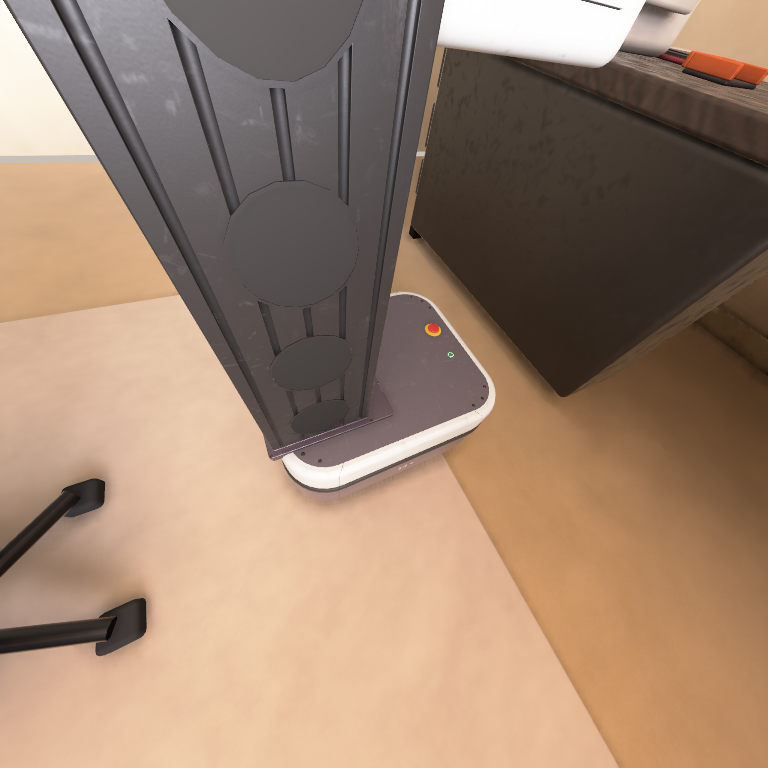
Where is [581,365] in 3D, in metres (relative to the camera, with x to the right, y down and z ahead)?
(0.600, -0.056, 0.836)

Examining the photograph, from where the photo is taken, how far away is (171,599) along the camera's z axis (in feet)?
1.92

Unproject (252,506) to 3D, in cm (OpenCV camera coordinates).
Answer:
(-33.5, 31.2, 70.0)

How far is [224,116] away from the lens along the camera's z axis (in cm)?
15.6

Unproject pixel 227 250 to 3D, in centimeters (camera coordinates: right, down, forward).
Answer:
(-12.1, -10.3, 21.2)

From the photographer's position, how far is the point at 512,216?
90.0cm

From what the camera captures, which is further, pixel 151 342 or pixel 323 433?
pixel 151 342

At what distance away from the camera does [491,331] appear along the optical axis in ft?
3.94

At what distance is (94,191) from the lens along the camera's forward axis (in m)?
1.37

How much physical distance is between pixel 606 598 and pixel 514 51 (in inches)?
41.73

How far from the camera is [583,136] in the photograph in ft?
2.20

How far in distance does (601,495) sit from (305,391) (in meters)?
0.97

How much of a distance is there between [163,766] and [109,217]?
1871 millimetres

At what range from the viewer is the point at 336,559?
66.3cm

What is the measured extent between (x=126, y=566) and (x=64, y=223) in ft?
5.00

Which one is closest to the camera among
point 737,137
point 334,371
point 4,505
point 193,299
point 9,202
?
point 193,299

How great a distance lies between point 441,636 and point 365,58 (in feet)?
2.91

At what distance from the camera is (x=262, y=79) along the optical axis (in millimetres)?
151

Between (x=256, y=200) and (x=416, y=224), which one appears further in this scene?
(x=416, y=224)

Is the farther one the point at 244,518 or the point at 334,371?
the point at 244,518

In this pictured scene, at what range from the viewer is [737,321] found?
1322 millimetres

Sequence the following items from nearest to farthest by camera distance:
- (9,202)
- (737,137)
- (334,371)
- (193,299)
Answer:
(193,299) < (334,371) < (737,137) < (9,202)

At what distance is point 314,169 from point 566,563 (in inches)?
39.27
